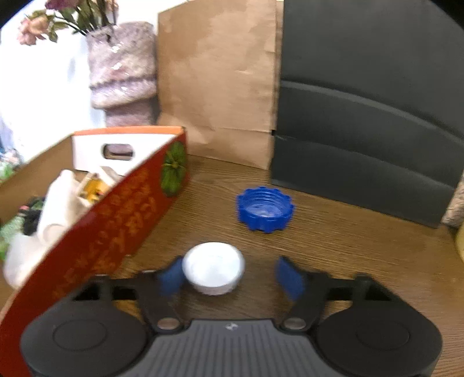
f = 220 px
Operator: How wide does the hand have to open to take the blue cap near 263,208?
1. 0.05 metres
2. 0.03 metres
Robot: 1. 0.05 metres
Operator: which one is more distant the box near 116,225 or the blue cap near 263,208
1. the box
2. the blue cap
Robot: 2. the blue cap
